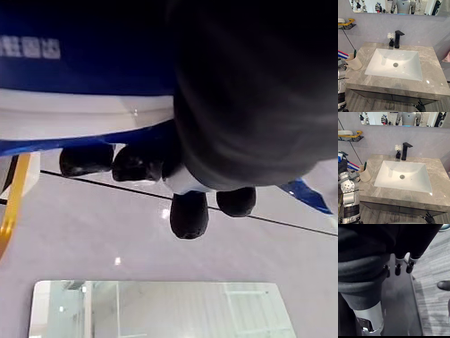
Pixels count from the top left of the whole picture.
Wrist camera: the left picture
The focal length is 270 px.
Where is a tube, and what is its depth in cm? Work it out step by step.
Position in the image: (20, 90)
Edges: (31, 6), (31, 151)
Size in the image = 151 - 6 = 145 px
Physical size ≈ 3.9 cm
Distance = focal length · physical size / size in the image = 270 · 3.9 / 145 = 7.3 cm
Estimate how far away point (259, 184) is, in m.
0.093
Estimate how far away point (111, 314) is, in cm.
43.0
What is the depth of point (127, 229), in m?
0.538
